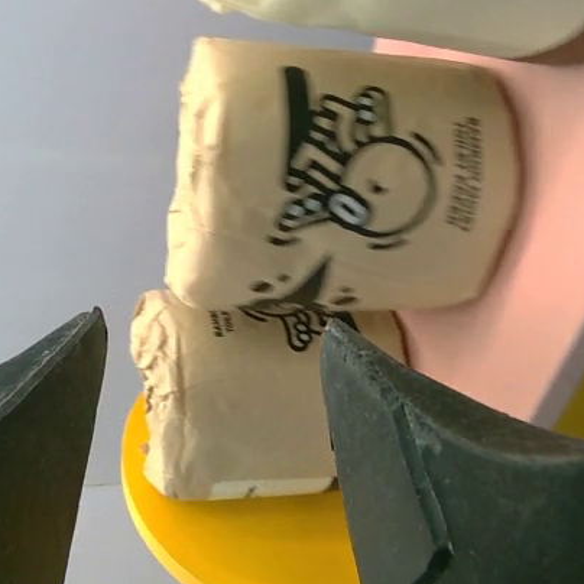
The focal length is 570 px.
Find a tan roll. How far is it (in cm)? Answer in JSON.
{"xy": [347, 179], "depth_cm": 18.0}
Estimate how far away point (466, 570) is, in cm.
6.6
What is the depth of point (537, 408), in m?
0.196
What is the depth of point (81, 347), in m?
0.126
